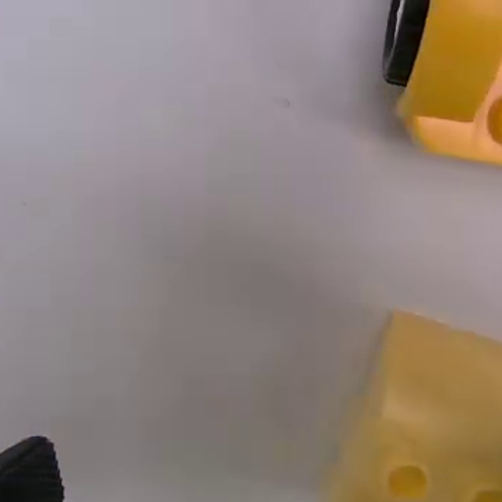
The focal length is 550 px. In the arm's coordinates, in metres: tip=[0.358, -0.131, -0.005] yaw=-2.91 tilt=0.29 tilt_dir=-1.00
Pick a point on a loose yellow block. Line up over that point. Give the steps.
Loose yellow block: at (445, 416)
Where the gripper would land: (320, 403)
Offset right in the image ~ 0.023 m
Offset up in the image ~ 0.007 m (measured in the arm's xy plane; from this camera angle, the point appears below the landing spot)
Image right, in the arm's axes = (cos(yaw), sin(yaw)) = (cos(-2.91), sin(-2.91)) = (-0.973, -0.230)
Image up, in the arm's axes = (-sin(yaw), cos(yaw)) = (0.230, -0.973)
Move = offset right * image right + offset up * image up = 0.023 * (-0.973, -0.230) + 0.007 * (0.230, -0.973) = (-0.021, -0.012) m
Target = tip + move = (0.358, -0.131) + (-0.021, -0.012) = (0.337, -0.143) m
Length of the move = sqrt((-0.021)**2 + (-0.012)**2) = 0.024 m
Lined up to begin with (within 0.02 m)? 0.024 >= 0.02, so no
